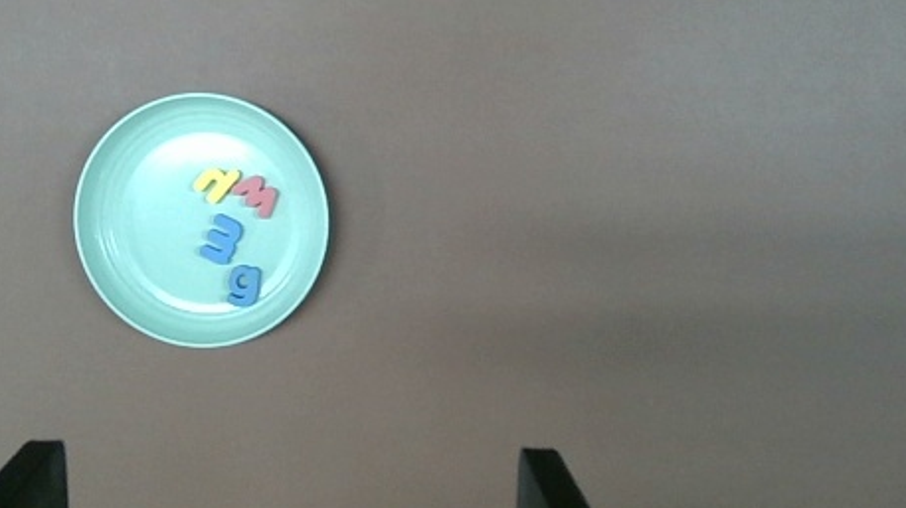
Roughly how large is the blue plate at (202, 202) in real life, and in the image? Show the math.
Actual span ≈ 19.7 cm
Opposite edges: (111, 129), (291, 310)
Span in pixels = √((291 - 111)² + (310 - 129)²) = 255 px
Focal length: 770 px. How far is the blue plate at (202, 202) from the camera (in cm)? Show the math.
Distance from the camera = focal length × actual span / span in pixels = 770 × 19.7 / 255 = 59.5 cm
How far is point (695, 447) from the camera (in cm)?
62.2
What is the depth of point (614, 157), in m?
0.603
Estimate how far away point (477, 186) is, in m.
0.608
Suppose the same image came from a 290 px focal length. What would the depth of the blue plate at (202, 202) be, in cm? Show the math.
Distance from the camera = focal length × actual span / span in pixels = 290 × 19.7 / 255 = 22.4 cm
